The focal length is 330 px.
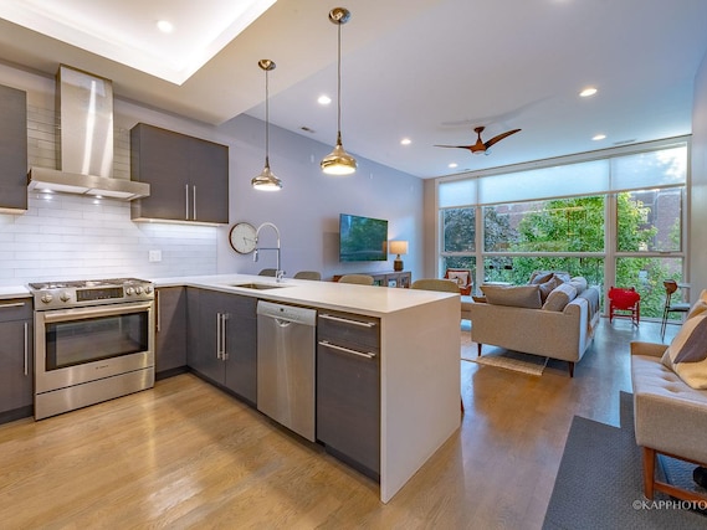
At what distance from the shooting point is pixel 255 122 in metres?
4.41

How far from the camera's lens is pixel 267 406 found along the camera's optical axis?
2.24 metres

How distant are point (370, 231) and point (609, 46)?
399cm

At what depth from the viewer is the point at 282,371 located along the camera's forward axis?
2108 mm

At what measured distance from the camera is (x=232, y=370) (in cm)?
256

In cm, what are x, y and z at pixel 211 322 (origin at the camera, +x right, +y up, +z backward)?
(-123, -49, -276)

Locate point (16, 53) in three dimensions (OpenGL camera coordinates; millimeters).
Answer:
(-2683, 1681, -2454)

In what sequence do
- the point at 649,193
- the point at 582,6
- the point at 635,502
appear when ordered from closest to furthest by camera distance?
the point at 635,502, the point at 582,6, the point at 649,193

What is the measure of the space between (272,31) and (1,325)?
2.77 metres

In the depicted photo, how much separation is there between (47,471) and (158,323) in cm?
131

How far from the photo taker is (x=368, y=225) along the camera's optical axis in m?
6.21

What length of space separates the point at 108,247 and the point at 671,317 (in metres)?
8.41

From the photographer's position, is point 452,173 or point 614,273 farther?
point 452,173

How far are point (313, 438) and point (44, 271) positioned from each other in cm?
280

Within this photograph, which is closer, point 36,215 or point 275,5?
point 275,5

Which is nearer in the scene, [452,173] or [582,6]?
[582,6]

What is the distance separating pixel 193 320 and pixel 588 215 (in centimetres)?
707

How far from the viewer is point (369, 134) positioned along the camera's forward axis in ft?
17.1

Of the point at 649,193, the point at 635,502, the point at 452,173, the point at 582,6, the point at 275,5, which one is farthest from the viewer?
the point at 452,173

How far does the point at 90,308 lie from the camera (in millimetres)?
2427

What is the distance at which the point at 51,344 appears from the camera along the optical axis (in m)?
2.28

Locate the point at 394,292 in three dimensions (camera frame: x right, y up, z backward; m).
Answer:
(0.28, -0.20, -2.35)

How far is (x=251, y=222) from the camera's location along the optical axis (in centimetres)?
438
